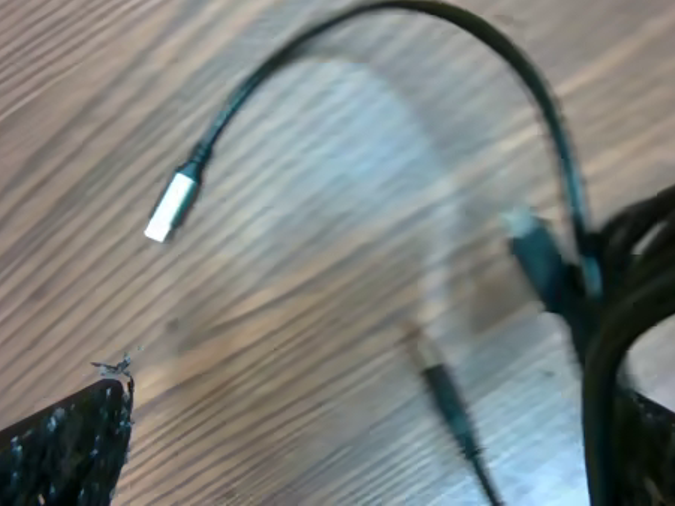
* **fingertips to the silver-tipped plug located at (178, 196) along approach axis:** 118 mm
